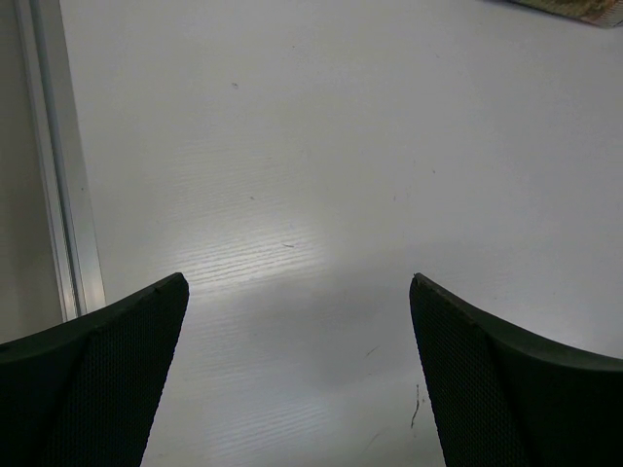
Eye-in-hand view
If you measured from the camera, how much farther would the point at (25, 33) be than the point at (158, 370)? No need to be exact. Tell me briefly.
Around 24 cm, I think.
Distance, the point at (371, 142) to the point at (503, 252)? No need to be exact. Tell me briefly.
About 17 cm.
If I'm looking through this camera, how far away is the point at (589, 175)? No need to be exact. Tell me briefly.
Estimated at 40 cm.
Give the depth of the point at (464, 17) relative to the camera. No need to be exact. Tell me briefly.
Around 40 cm.
Along the viewing direction, how far away is the point at (371, 142)? No need to be exact. Tell me briefly.
About 38 cm from the camera.
Work out how far the point at (256, 231) is from the camera's viewpoint. No need to be exact. Tell me briefly.
36 cm or so.
How far from the camera would you say the point at (503, 252) is? No need to be exact. Tell me briefly.
38 cm or so.
I'm wondering how far the point at (256, 231) is from the point at (464, 17). No need to be exact. Tell me briefly.
They're about 32 cm apart.
